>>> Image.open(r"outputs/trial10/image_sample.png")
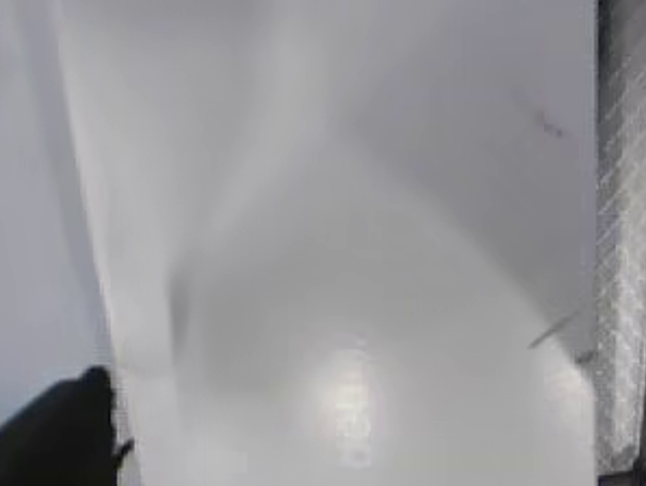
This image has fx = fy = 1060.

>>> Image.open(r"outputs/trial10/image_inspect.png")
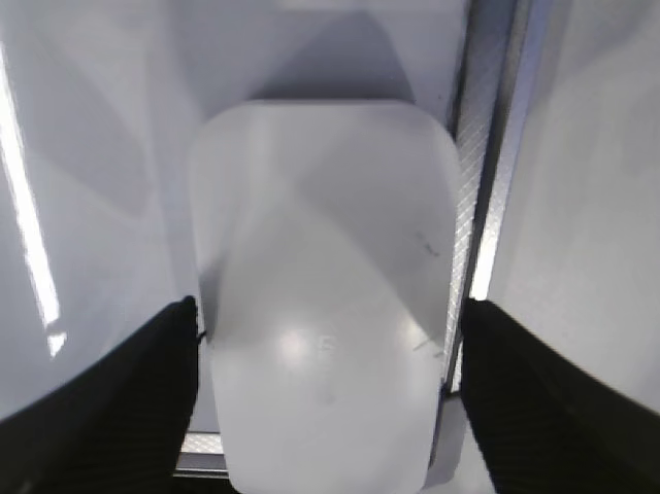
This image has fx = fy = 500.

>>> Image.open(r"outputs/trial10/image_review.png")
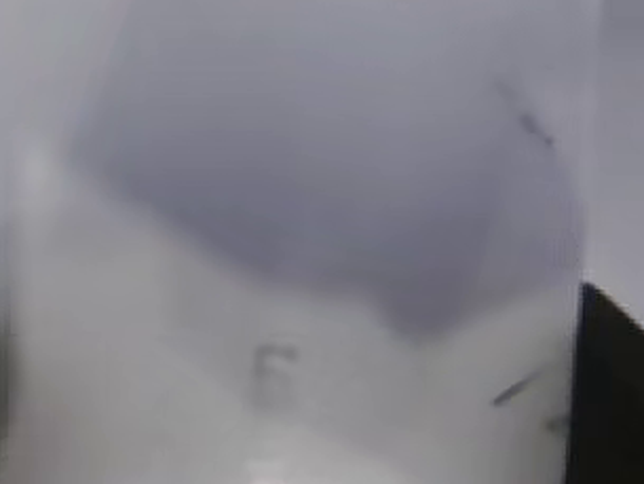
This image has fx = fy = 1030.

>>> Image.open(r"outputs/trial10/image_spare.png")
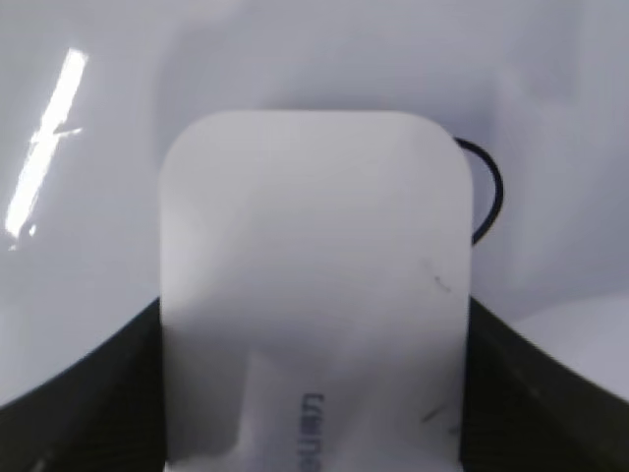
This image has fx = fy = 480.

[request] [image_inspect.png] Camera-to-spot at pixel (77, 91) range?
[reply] ~13.5 centimetres
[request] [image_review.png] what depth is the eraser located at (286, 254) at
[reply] ~10.4 centimetres
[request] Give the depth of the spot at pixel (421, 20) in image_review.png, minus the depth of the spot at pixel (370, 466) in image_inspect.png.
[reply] -5.4 centimetres
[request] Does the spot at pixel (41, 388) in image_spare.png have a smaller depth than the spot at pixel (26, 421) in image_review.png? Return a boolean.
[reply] true
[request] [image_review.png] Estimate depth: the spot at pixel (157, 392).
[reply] ~10.8 centimetres
